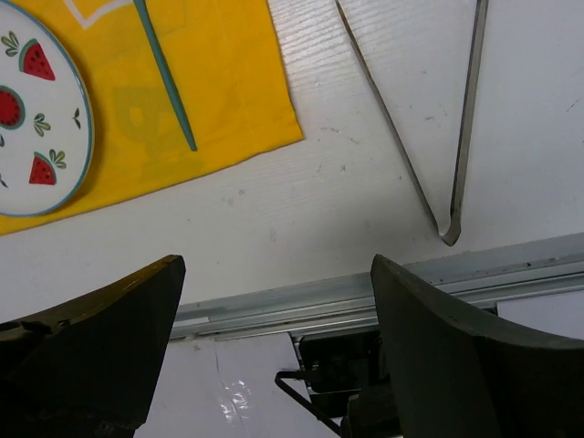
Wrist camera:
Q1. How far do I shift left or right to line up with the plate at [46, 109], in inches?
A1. 9.2 in left

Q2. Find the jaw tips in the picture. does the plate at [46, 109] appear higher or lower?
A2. higher

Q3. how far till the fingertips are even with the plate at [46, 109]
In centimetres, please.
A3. 21.9 cm

